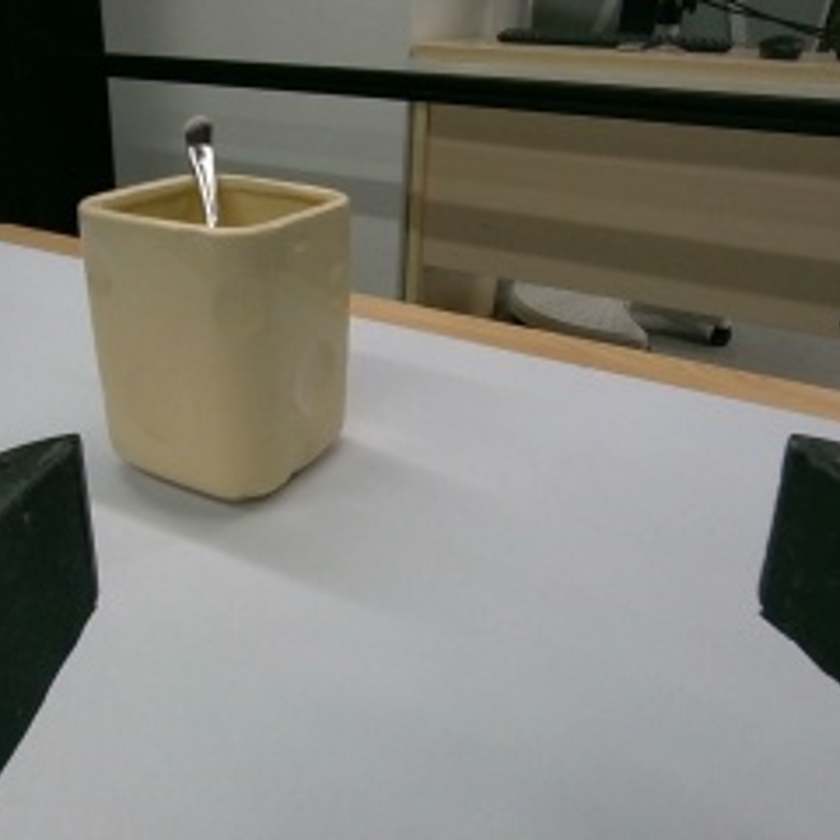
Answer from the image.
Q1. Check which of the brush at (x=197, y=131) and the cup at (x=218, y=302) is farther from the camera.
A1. the brush

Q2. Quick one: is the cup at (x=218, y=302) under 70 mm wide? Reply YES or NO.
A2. NO

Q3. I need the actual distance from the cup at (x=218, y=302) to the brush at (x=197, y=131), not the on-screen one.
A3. around 106 mm

